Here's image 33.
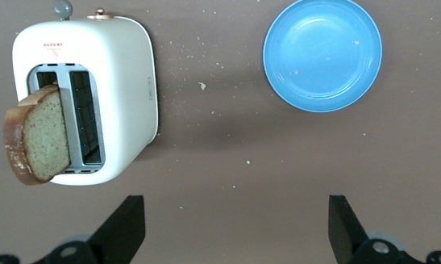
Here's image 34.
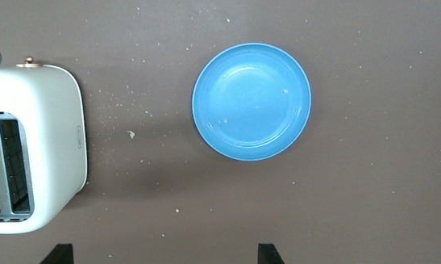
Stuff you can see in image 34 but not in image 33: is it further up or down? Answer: Up
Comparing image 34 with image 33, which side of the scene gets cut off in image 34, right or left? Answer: Left
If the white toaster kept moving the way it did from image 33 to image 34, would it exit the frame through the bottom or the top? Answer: The bottom
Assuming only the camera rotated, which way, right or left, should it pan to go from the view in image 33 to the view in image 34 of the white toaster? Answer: Right
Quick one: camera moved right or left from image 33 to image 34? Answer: Right
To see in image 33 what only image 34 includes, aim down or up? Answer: Up
